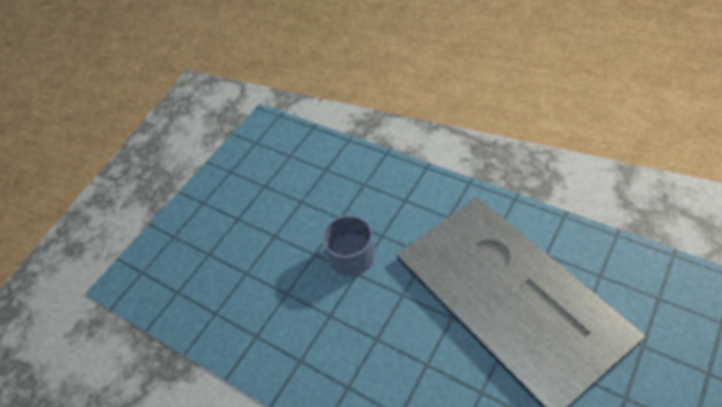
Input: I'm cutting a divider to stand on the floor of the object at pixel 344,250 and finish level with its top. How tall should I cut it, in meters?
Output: 0.03 m
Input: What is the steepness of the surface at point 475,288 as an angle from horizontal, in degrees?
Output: 0 deg
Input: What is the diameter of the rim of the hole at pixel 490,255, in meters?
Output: 0.04 m
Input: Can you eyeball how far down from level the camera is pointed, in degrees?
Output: 52 deg
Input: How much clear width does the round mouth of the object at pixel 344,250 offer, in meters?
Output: 0.04 m
